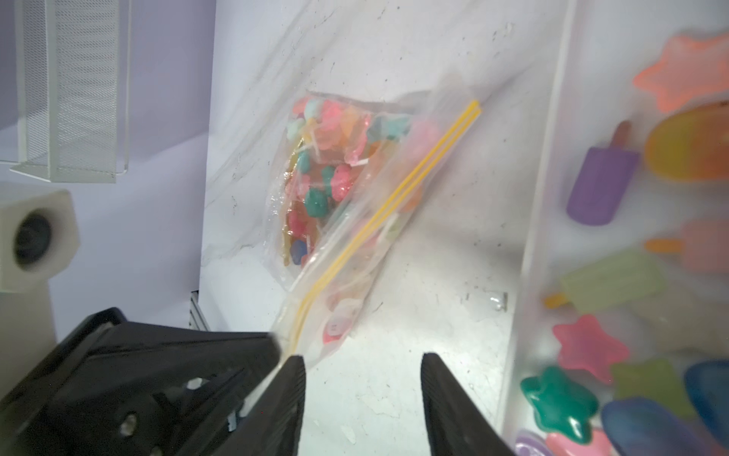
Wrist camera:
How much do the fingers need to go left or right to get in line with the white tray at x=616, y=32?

0.093 m right

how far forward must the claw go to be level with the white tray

0.050 m

